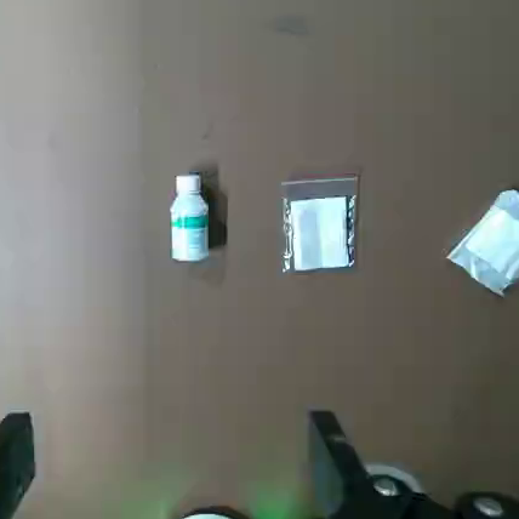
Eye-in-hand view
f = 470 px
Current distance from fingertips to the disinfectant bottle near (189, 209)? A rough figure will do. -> 407 mm
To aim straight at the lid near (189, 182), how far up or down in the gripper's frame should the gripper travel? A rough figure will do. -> 88 mm up
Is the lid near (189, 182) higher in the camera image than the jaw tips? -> yes
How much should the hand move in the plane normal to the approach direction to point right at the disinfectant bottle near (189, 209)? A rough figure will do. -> 5 mm left, 57 mm up
